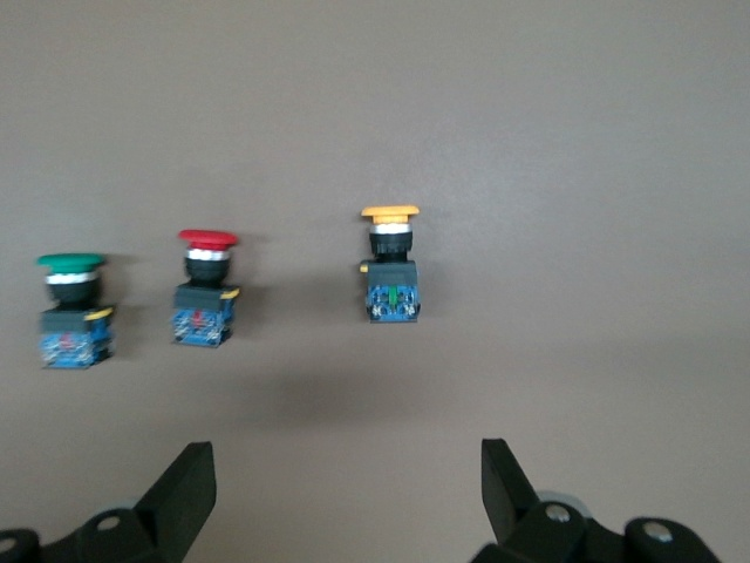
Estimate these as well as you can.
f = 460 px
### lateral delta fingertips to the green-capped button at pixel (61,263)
Left 203 millimeters.

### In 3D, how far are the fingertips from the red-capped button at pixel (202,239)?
Roughly 200 millimeters.

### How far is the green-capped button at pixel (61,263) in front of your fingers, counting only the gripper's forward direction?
Roughly 151 millimeters.

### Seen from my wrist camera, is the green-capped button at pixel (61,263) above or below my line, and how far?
Up 56 millimeters.

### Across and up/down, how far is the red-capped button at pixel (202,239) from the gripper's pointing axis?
Left 107 millimeters, then up 72 millimeters.

